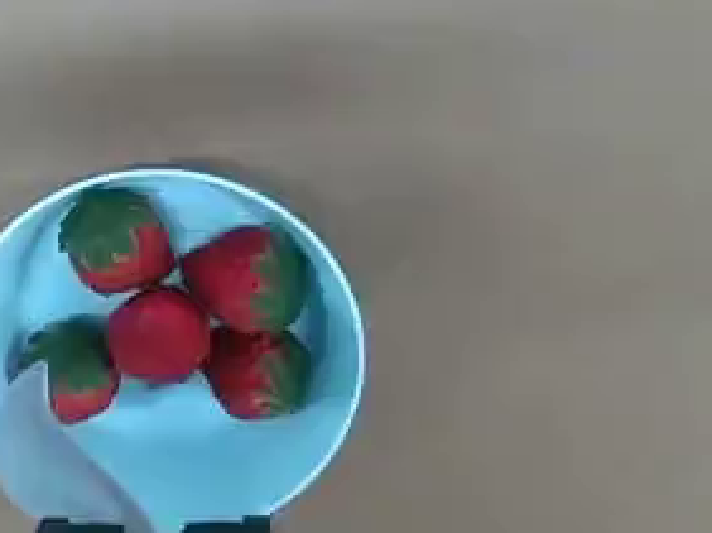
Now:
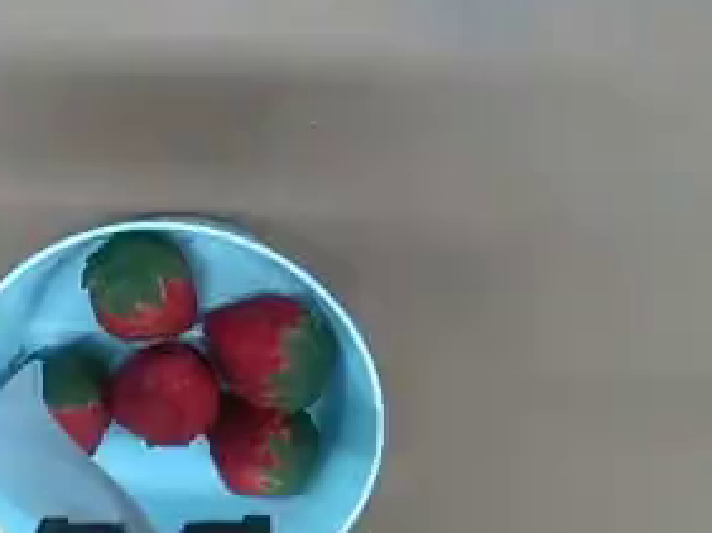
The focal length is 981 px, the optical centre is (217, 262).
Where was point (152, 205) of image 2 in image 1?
[114, 163]
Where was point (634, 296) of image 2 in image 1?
[583, 174]
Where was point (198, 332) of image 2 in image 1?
[177, 275]
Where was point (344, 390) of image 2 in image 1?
[324, 310]
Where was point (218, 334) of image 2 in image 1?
[196, 274]
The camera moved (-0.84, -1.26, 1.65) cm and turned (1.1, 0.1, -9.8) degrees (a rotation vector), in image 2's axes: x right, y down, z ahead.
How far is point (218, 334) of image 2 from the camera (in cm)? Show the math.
Match in image 1: (196, 274)
Lens distortion: small
Corrected for the turn = (196, 274) rotated by (-1.1, -0.1, 9.8) degrees = (191, 289)
Disparity in y = 289 - 334 = -45 px
Pixels from centre = 289 - 262 = 27 px
Depth = (focal length · move down - pixels from centre · move ahead) / disparity = (981 · (-1.26) - 27 · 1.65) / (-45) = (-1236.06 - 44.55) / (-45) = -1280.61 / (-45) = 28.5 cm
